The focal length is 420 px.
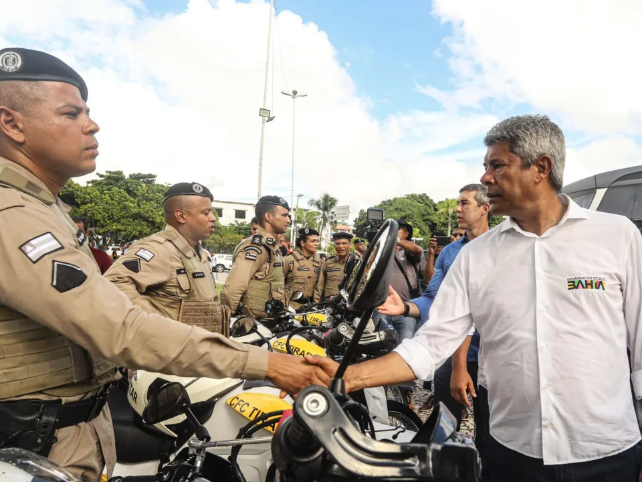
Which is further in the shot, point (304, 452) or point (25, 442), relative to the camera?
point (25, 442)

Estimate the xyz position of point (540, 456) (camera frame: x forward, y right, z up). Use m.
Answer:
(1.67, 0.87, -0.85)

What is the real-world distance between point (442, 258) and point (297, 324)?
1.98 meters

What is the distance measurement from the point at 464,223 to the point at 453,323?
1.90 m

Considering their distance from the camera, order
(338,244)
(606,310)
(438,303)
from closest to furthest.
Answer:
1. (606,310)
2. (438,303)
3. (338,244)

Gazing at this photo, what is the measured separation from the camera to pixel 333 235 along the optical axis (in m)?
7.88

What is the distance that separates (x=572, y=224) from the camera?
1777mm

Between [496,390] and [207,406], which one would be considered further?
[207,406]

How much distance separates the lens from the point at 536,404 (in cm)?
170

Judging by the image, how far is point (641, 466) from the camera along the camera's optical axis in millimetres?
1712

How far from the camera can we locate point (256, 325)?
11.6 ft

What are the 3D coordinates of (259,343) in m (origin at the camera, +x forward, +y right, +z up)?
(3.51, -0.52, -0.85)

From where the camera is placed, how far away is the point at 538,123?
1.83 meters

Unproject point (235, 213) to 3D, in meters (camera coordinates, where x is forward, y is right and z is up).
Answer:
(69.53, -14.09, 4.45)

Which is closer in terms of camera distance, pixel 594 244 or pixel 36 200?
pixel 36 200

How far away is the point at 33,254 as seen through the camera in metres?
1.20

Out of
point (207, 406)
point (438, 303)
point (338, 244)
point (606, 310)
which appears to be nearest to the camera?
point (606, 310)

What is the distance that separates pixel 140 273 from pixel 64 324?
2061 mm

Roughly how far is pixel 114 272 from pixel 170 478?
1.61m

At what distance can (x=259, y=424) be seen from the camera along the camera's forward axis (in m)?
2.01

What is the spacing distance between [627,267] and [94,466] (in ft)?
7.27

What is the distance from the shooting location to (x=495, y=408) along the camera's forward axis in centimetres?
186

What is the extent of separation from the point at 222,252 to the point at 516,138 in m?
49.2
